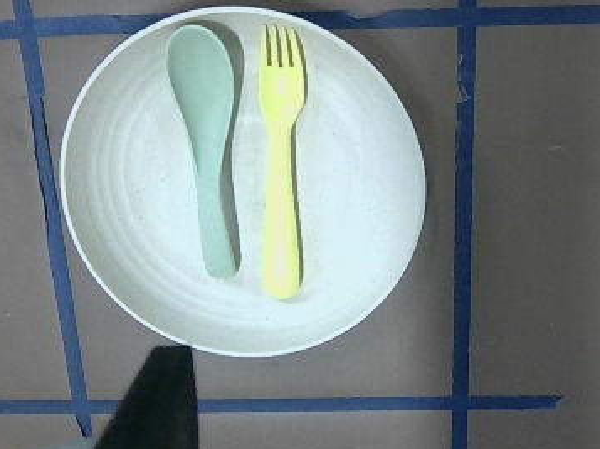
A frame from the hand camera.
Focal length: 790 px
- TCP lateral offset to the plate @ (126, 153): 6.2 inches left
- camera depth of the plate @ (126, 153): 17.4 inches
